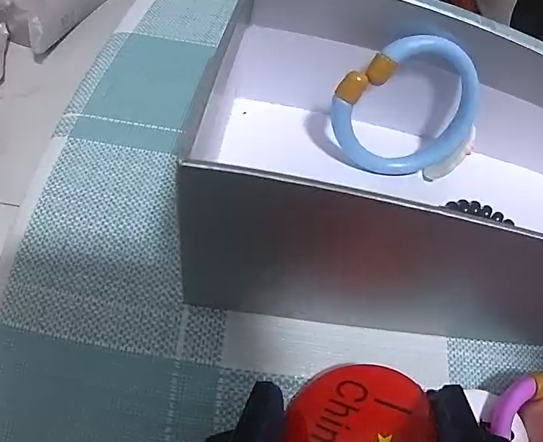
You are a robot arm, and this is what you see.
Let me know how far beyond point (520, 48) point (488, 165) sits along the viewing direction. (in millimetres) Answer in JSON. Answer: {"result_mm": 44}
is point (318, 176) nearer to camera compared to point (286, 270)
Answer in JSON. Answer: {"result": false}
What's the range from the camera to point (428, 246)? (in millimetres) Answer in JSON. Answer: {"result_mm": 99}
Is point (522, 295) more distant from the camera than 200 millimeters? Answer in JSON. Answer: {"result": false}
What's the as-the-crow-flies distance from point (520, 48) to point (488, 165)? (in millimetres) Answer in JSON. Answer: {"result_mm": 62}
